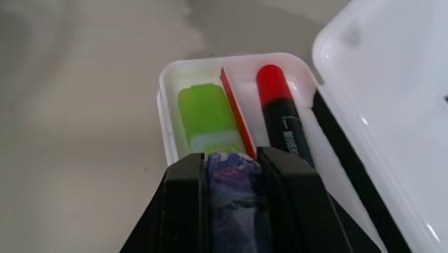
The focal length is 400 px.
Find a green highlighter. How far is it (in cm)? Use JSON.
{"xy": [206, 111], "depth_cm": 20.4}
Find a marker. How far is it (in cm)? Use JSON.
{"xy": [287, 136], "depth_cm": 19.1}
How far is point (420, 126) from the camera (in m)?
0.173
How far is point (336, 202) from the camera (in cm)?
7.1
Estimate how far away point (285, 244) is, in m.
0.065
